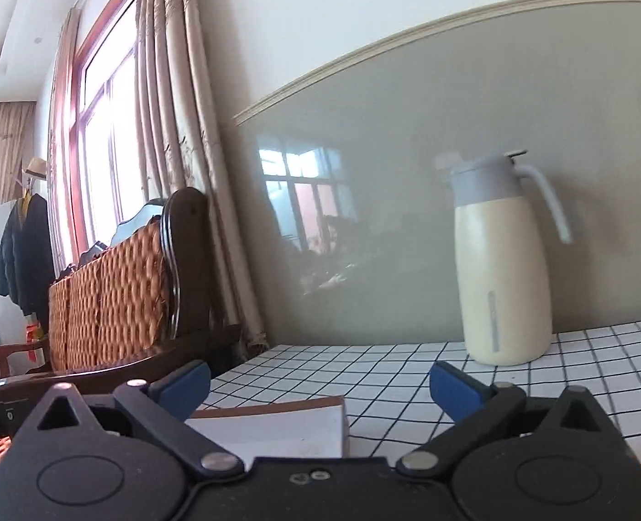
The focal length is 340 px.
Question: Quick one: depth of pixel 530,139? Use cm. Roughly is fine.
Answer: The depth is 44 centimetres.

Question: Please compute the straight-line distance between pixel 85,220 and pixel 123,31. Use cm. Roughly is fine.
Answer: 115 centimetres

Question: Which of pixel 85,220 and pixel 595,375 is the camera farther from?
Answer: Pixel 85,220 lies farther out.

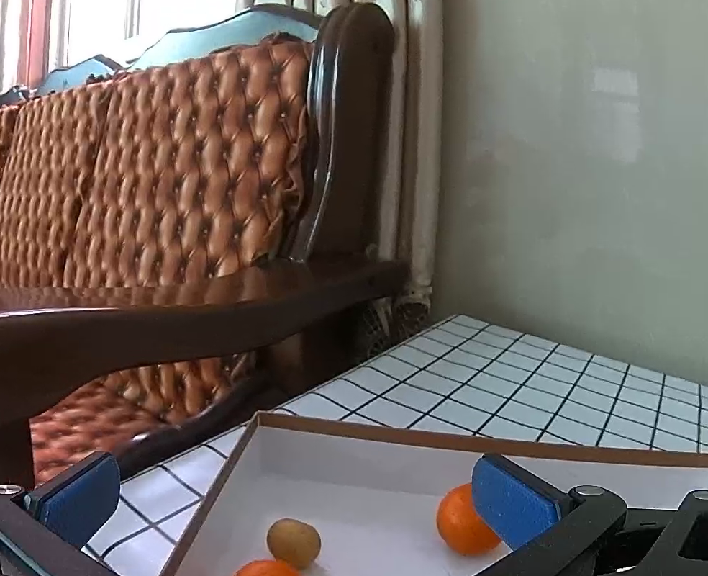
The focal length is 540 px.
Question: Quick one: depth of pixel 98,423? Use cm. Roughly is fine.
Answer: The depth is 64 centimetres.

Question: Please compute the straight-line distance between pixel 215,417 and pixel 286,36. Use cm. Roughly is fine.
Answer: 50 centimetres

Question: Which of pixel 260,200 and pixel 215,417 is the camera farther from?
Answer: Pixel 260,200 lies farther out.

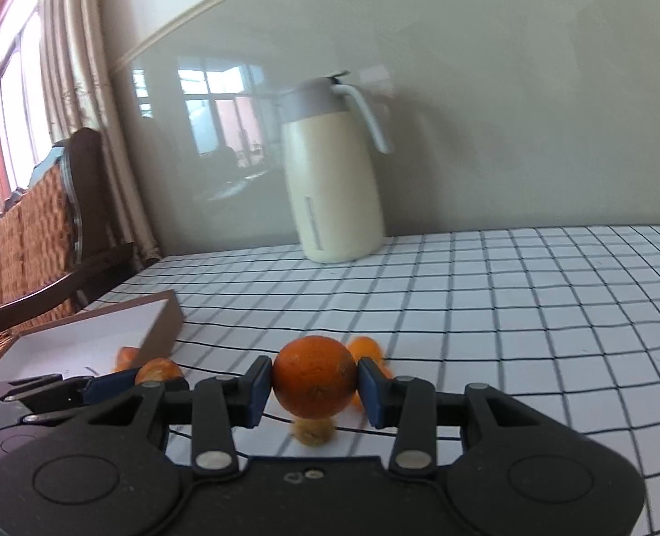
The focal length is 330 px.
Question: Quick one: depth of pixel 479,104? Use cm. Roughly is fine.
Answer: The depth is 46 centimetres.

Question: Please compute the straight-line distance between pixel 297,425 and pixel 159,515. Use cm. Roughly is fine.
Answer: 17 centimetres

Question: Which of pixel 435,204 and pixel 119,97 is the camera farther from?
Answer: Pixel 119,97 lies farther out.

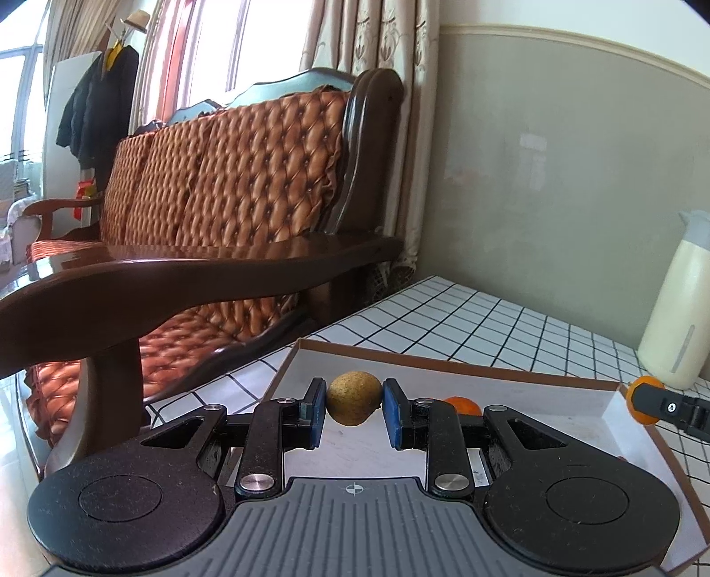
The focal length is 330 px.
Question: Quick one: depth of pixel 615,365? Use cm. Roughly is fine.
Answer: The depth is 38 centimetres.

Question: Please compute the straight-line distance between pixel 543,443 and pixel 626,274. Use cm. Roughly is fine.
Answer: 58 centimetres

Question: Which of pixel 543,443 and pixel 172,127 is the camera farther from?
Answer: Pixel 172,127 lies farther out.

